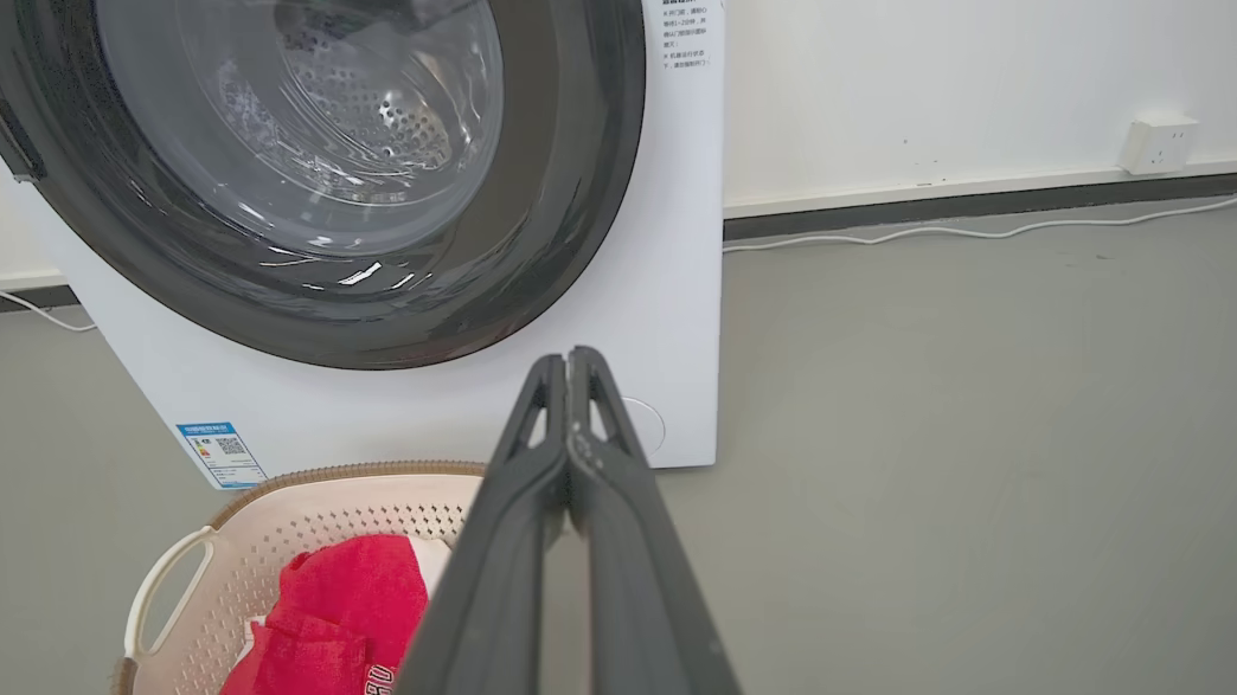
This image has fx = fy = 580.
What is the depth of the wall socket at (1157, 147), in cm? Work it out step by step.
Real size: about 10.7 cm
Endpoints: (1148, 174), (1169, 112)
Size in pixels = sqrt((1169 - 1148)^2 + (174 - 112)^2) = 65 px
Depth = focal length * real size / size in pixels = 580 * 10.7 / 65 = 95.5 cm
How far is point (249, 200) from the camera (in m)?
0.496
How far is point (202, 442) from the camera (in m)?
0.669
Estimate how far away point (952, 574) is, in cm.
53.3
